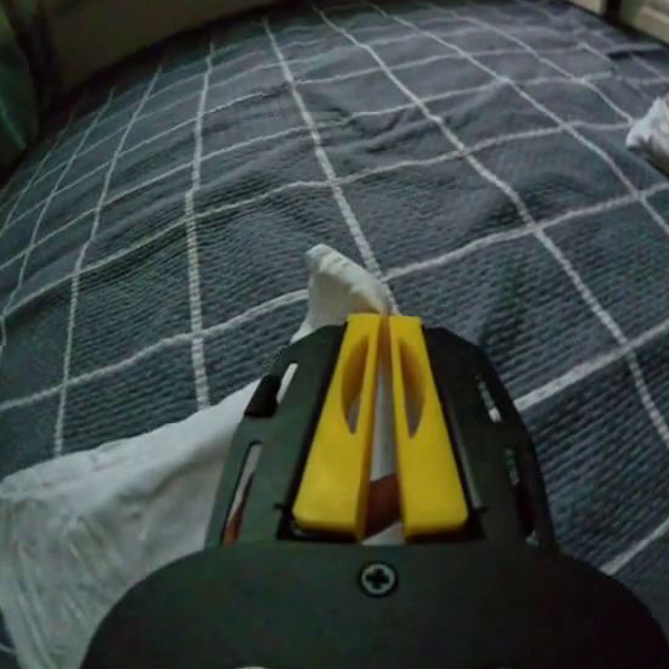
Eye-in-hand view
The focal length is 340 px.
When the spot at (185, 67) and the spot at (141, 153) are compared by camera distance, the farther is the spot at (185, 67).
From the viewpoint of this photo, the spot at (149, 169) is 20.1 in away.
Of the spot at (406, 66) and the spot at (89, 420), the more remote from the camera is the spot at (406, 66).
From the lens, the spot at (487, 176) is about 14.8 in away.
